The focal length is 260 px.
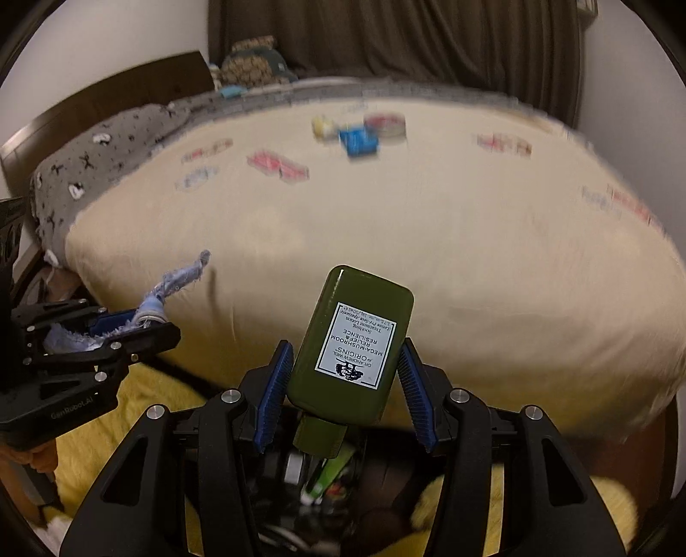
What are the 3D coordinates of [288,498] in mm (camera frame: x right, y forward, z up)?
(-108, 388, -437)

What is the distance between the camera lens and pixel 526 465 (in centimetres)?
4.4

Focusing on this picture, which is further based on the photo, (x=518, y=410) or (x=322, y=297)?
(x=518, y=410)

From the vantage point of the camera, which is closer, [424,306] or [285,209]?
[424,306]

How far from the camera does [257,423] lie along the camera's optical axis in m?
0.067

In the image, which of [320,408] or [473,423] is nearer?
[473,423]

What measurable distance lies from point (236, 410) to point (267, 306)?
13.3 centimetres

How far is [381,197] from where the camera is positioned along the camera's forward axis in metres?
0.234

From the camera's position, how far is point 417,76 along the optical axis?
1.160 m

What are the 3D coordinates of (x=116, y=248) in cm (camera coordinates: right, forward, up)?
(-31.1, 26.3, 4.5)

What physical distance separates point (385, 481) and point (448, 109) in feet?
2.700

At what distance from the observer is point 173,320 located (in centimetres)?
24.6

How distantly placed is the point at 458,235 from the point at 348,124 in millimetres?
359

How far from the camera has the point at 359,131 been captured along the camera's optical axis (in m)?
0.313

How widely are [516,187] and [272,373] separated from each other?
0.301 m

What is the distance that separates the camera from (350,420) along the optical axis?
92 mm

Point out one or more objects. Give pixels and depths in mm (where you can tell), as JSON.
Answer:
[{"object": "red flat packet", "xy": [278, 166], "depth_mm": 314}, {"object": "blue wrapper", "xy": [358, 140], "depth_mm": 302}, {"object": "round tin", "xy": [385, 123], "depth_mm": 341}, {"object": "brown curtain", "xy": [407, 37]}, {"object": "yellow tube", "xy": [323, 127], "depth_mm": 361}, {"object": "fluffy yellow rug", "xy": [107, 427]}]

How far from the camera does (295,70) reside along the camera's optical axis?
1378 mm
